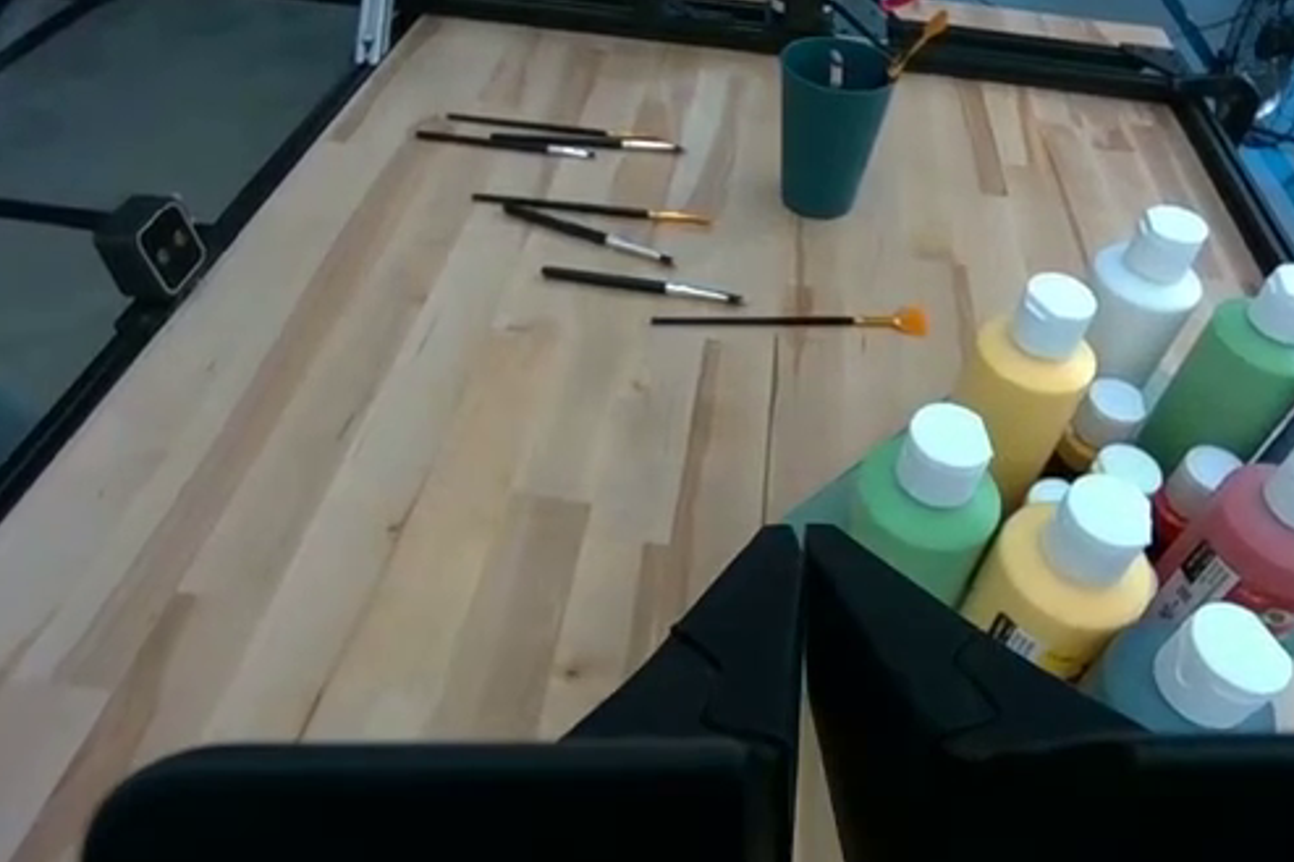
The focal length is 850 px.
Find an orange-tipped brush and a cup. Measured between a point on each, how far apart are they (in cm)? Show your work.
Orange-tipped brush: pixel (907, 320), depth ≈ 55.8 cm
Cup: pixel (836, 87), depth ≈ 59.2 cm
Offset across the image ≈ 17.2 cm
Depth offset = 59.2 - 55.8 = 3.4 cm
Straight-line distance = sqrt(offset across the image^2 + depth offset^2) = sqrt(17.2^2 + 3.4^2) = 17.5 cm
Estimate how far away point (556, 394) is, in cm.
48.7
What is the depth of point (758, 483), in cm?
45.7
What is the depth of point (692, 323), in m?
0.539
